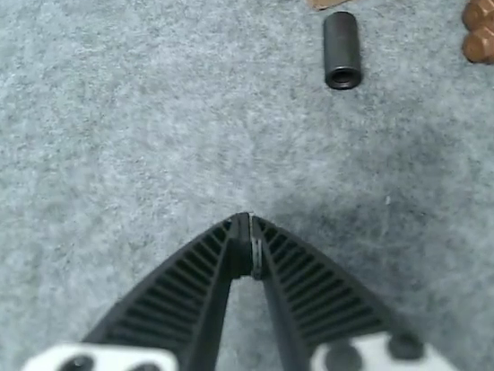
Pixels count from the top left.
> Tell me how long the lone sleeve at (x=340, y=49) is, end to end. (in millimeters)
about 38 millimeters
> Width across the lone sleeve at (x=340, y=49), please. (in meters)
about 0.017 meters
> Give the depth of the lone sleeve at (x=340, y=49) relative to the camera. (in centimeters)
about 19.1 centimeters
